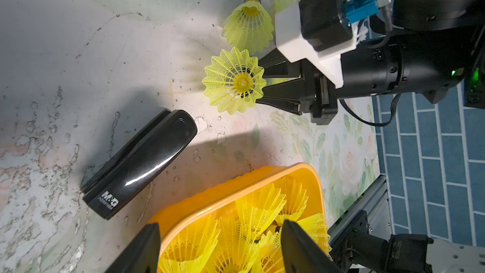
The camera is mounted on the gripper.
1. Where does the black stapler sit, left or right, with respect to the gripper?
left
